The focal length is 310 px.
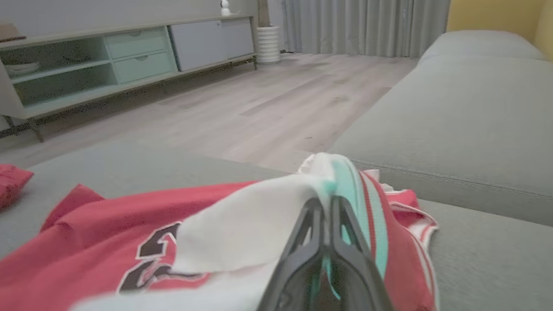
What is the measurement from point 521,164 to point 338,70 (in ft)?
8.430

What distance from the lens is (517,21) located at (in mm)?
1976

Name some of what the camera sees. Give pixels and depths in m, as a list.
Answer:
- low cabinet [100, 62]: 1.998 m

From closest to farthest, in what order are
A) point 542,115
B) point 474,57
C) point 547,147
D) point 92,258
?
point 92,258 → point 547,147 → point 542,115 → point 474,57

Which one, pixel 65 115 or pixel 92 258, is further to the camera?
pixel 65 115

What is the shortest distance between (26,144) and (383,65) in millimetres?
2731

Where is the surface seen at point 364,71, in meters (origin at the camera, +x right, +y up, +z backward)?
(0.784, 0.753, -2.722)

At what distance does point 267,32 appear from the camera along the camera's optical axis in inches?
128.51

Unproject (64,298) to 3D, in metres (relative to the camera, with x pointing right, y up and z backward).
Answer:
(-0.163, -0.110, -0.247)

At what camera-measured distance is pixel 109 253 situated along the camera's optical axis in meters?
0.295

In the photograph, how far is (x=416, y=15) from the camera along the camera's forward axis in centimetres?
307.4

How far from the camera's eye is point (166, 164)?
0.498m

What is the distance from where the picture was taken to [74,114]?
222.6 centimetres

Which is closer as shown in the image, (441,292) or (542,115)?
(441,292)

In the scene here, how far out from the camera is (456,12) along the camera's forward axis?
227.7cm

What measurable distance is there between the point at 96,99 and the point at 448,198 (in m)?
2.098

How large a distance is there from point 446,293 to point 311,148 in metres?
1.180

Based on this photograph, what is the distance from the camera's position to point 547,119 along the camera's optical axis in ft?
1.710
